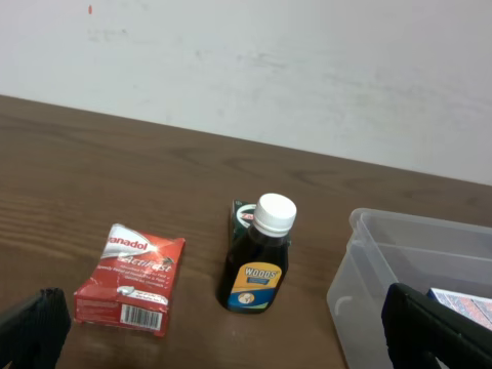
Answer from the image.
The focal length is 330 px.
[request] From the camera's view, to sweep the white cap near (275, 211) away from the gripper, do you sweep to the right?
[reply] yes
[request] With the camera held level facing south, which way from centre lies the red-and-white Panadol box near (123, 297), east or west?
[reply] east
